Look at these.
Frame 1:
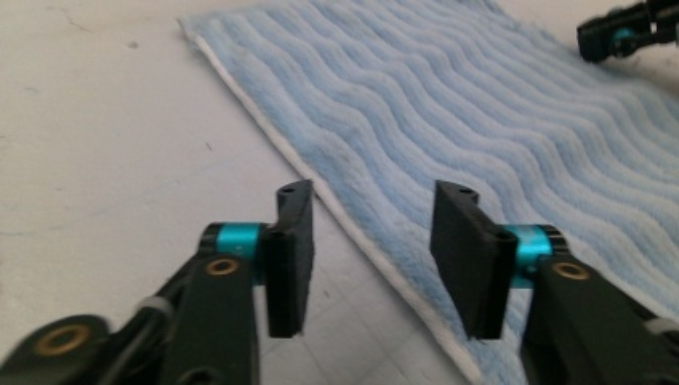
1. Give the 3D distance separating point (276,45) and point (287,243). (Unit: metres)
0.190
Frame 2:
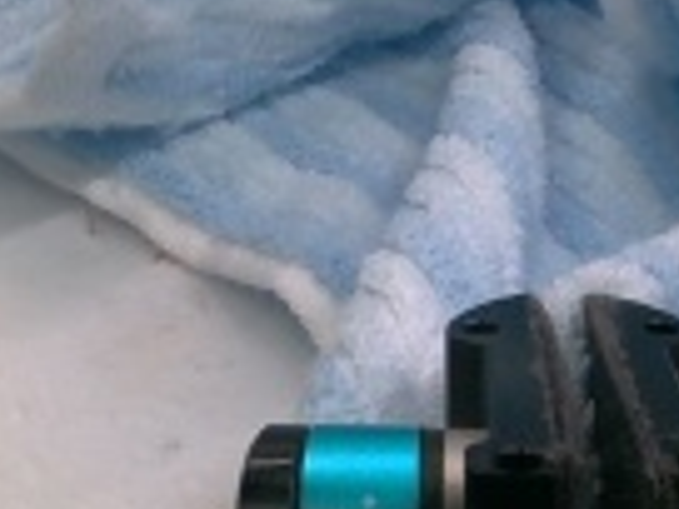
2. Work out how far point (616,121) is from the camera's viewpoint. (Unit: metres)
0.187
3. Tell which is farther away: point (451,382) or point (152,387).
point (152,387)
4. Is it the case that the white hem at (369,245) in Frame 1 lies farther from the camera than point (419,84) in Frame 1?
no
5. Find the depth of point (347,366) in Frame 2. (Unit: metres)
0.136
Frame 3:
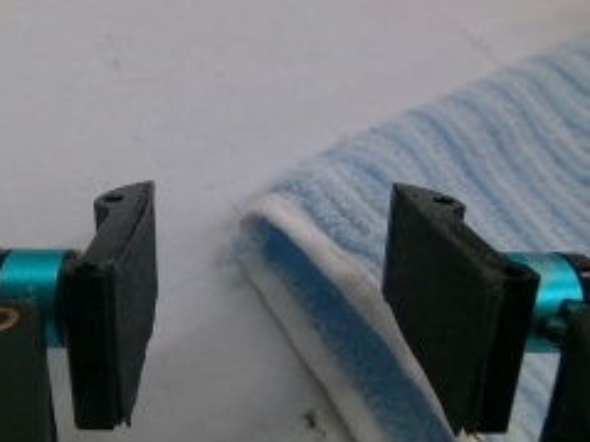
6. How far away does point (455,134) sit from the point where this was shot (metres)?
0.184
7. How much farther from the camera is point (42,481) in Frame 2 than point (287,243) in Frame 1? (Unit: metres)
0.080
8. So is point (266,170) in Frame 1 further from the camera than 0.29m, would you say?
no
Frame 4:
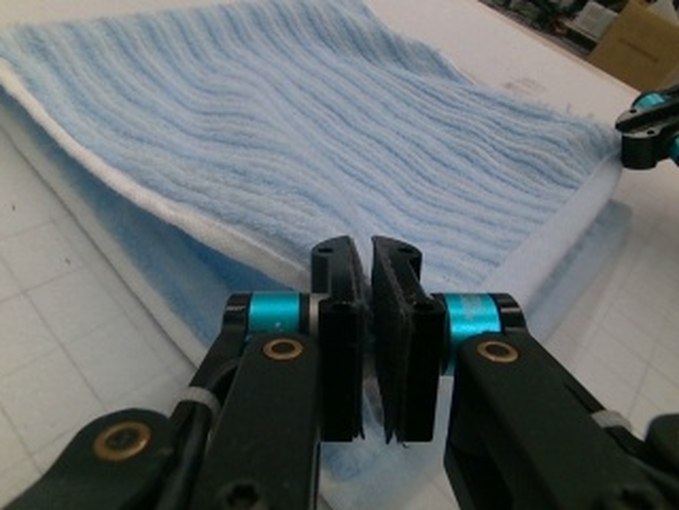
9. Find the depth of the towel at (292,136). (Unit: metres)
0.214
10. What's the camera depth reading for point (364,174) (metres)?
0.218
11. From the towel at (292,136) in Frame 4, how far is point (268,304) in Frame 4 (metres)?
0.146
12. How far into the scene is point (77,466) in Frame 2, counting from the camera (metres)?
0.152
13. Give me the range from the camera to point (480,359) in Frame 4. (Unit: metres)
0.069
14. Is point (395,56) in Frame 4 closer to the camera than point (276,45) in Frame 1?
no
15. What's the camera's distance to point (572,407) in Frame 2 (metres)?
0.102
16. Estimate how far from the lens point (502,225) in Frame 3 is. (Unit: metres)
0.170
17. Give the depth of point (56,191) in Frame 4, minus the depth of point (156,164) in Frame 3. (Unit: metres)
0.028
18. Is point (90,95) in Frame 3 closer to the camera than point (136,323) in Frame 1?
no
